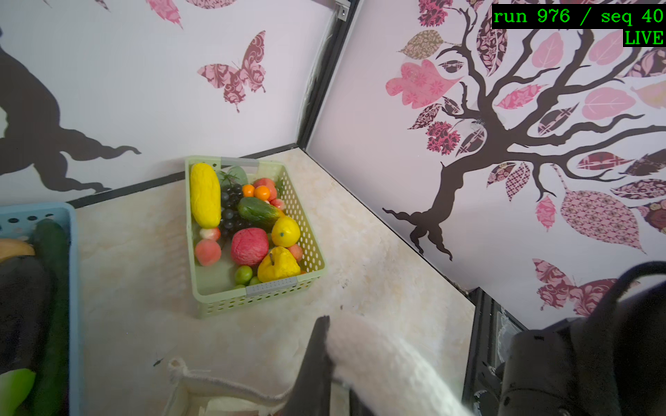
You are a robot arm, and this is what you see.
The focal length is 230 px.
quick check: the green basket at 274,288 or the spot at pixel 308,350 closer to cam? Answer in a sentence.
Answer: When the green basket at 274,288 and the spot at pixel 308,350 are compared by distance to the camera, the closer is the spot at pixel 308,350.
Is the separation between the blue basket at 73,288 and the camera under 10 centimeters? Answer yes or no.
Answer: no
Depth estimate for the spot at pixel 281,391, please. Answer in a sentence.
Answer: Looking through the camera, the spot at pixel 281,391 is about 34.0 centimeters away.
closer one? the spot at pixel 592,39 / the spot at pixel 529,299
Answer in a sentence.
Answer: When the spot at pixel 592,39 and the spot at pixel 529,299 are compared by distance to the camera, the closer is the spot at pixel 592,39.
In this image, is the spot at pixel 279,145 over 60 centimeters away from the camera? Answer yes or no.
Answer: yes
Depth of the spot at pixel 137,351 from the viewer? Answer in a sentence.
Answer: The spot at pixel 137,351 is at a depth of 30.7 centimeters.
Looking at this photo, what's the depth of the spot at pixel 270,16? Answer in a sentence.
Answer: The spot at pixel 270,16 has a depth from the camera of 51.7 centimeters.
